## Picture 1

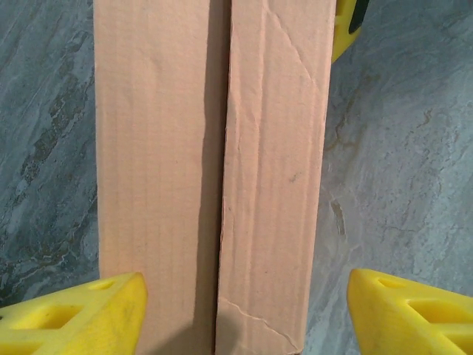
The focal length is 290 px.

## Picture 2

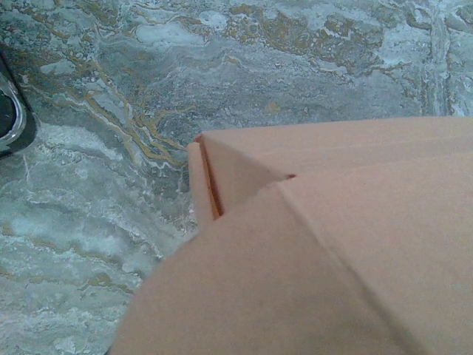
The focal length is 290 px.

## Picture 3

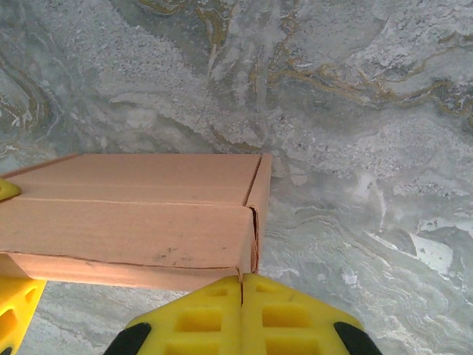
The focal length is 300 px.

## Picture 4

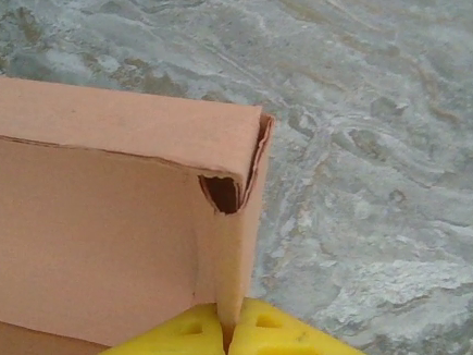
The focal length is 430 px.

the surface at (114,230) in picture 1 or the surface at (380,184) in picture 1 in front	The surface at (114,230) in picture 1
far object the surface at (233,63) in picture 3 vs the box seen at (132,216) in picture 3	The surface at (233,63) in picture 3
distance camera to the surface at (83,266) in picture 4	14.4 cm
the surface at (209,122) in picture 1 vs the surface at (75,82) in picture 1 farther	The surface at (75,82) in picture 1
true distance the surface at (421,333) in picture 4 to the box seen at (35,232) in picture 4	33.5 cm
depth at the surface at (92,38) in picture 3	22.1 cm
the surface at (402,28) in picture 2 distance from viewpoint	22.2 cm
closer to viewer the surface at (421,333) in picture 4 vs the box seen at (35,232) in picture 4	The box seen at (35,232) in picture 4
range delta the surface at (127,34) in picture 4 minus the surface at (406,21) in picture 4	-6.0 cm
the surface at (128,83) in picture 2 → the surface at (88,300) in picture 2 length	11.9 cm
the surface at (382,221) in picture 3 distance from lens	21.0 cm
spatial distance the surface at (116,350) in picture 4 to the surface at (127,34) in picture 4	31.2 cm
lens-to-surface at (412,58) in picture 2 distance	22.2 cm
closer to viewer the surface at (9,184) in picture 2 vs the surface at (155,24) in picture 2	The surface at (9,184) in picture 2
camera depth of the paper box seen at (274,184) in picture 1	9.5 cm
